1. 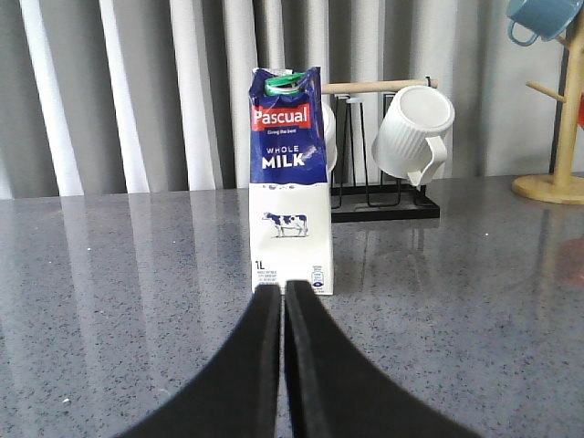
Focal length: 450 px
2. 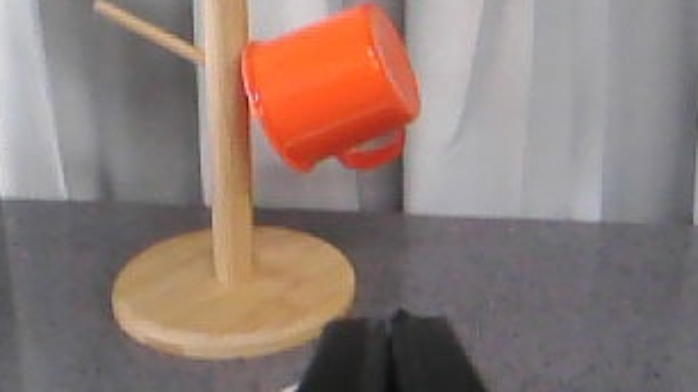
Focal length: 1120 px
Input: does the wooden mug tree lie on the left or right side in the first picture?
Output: Right.
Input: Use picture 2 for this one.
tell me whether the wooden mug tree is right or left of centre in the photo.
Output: Left.
